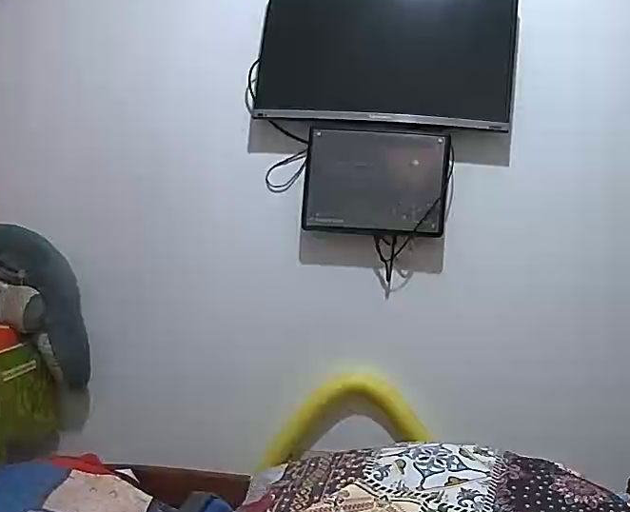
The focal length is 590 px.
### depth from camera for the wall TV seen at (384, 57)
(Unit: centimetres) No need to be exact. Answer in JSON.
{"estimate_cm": 160}

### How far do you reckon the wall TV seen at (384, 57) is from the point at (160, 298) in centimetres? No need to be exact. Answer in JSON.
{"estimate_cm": 97}

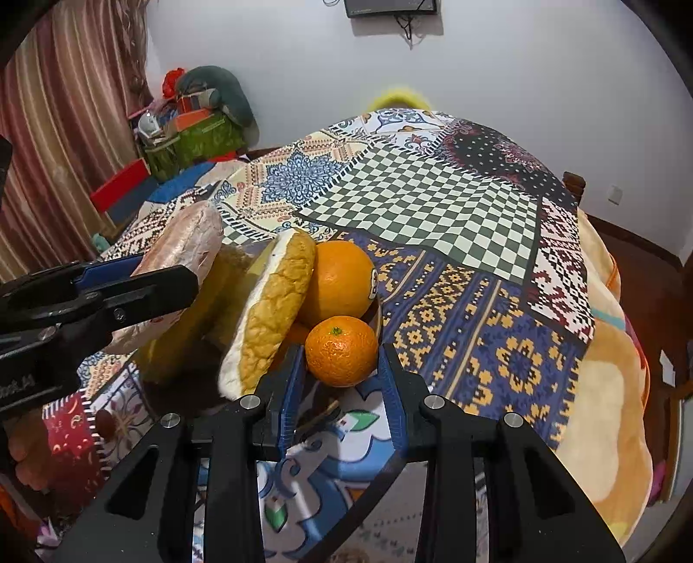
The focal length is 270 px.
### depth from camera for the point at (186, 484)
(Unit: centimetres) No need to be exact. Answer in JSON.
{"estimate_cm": 5}

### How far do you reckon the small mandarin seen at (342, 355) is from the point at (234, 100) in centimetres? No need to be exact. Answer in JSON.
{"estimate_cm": 168}

